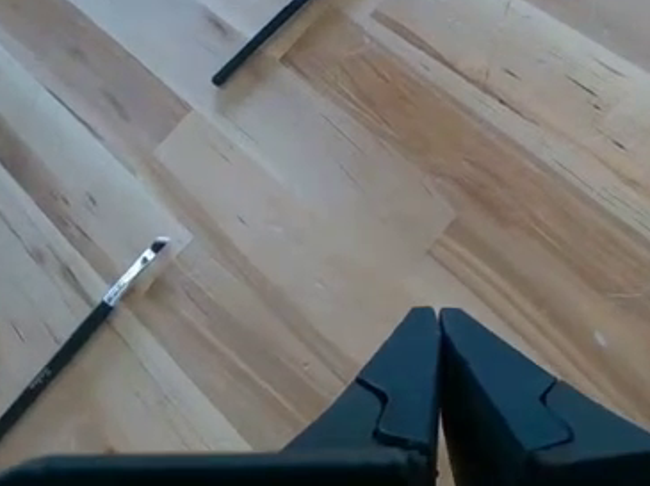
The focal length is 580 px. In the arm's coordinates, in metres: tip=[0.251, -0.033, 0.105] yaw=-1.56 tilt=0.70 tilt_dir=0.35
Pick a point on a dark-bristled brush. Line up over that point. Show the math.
Dark-bristled brush: at (113, 298)
Going straight down, the gripper lands at: (501, 366)
Offset right in the image: about -0.172 m
Offset up in the image: about 0.032 m
Image right, in the arm's axes = (cos(yaw), sin(yaw)) = (cos(-1.56), sin(-1.56)) = (0.011, -1.000)
Image up, in the arm's axes = (-sin(yaw), cos(yaw)) = (1.000, 0.011)
Move = offset right * image right + offset up * image up = -0.172 * (0.011, -1.000) + 0.032 * (1.000, 0.011) = (0.030, 0.172) m
Target = tip + move = (0.251, -0.033) + (0.030, 0.172) = (0.281, 0.139) m
Length of the move = sqrt(0.030^2 + 0.172^2) = 0.175 m
Already lined up (within 0.02 m)? 0.175 >= 0.02, so no
